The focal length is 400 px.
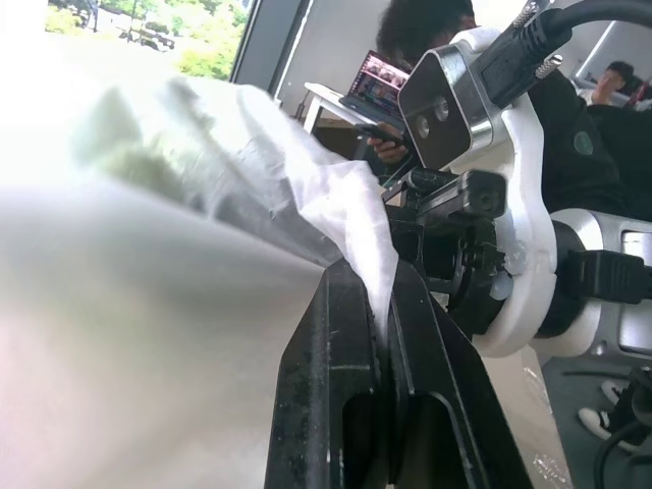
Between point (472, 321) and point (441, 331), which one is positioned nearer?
point (441, 331)

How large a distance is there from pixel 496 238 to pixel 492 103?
0.146 ft

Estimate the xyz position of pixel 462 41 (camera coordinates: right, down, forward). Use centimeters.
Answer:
(4.6, -6.9, 13.5)

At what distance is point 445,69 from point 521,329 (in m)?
0.091

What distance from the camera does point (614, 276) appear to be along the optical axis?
0.417 feet

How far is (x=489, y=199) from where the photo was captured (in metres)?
0.109

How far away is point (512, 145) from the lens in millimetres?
136

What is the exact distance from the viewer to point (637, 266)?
12.6cm

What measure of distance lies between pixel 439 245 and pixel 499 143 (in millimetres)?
43

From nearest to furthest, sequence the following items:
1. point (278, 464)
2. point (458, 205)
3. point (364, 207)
point (278, 464)
point (364, 207)
point (458, 205)

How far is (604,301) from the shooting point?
0.131 meters

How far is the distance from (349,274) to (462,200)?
5.2cm

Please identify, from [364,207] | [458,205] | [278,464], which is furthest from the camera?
[458,205]

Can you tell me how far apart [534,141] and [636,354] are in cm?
7.9

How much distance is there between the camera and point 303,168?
0.093 metres

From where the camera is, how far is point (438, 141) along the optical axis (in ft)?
0.486

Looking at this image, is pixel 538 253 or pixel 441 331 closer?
pixel 441 331

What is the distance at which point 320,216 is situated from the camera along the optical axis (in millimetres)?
90

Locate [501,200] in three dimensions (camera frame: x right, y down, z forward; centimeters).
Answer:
(4.8, -1.2, 10.9)

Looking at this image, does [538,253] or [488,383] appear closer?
[488,383]

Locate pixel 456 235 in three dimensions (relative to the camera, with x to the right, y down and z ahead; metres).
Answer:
(0.041, -0.003, 0.124)

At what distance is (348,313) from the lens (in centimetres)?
6.8

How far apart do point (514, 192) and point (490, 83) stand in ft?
0.117
